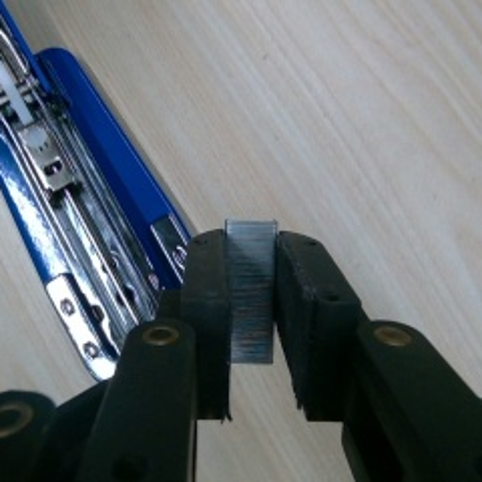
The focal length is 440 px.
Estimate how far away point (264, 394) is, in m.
0.166
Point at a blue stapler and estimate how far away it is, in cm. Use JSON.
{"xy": [103, 233], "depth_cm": 14.9}
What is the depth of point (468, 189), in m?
0.175
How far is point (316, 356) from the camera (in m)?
0.075
